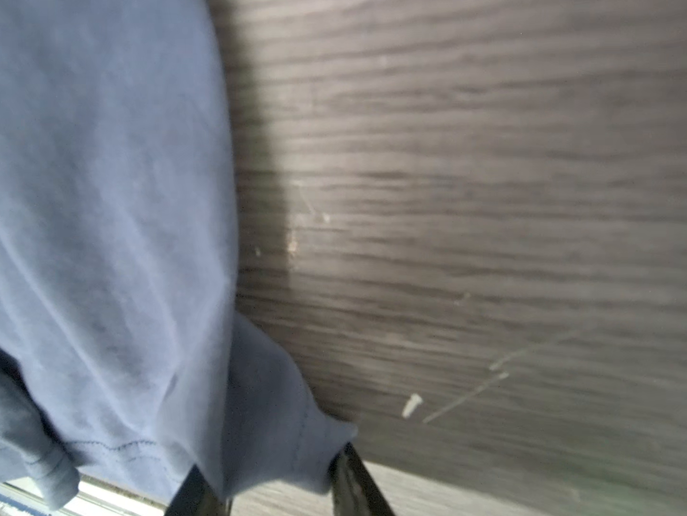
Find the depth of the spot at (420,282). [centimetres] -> 6.9 centimetres
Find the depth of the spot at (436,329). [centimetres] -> 7.3 centimetres
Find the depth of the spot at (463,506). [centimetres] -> 9.7 centimetres
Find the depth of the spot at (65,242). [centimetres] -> 5.9 centimetres
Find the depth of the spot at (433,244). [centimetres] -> 6.5 centimetres
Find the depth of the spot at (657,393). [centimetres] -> 7.0 centimetres
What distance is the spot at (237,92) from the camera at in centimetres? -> 5.5 centimetres
